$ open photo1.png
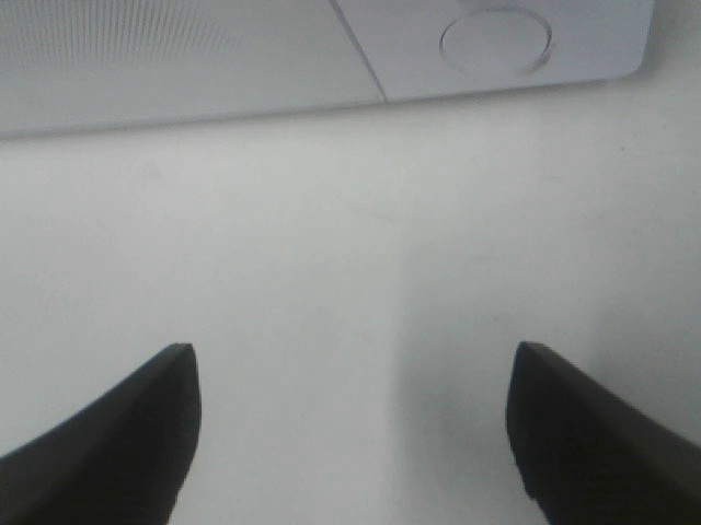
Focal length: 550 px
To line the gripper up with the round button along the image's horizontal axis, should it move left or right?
right
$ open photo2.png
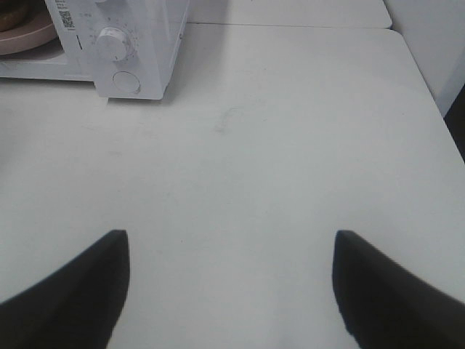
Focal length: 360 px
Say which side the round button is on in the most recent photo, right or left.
left
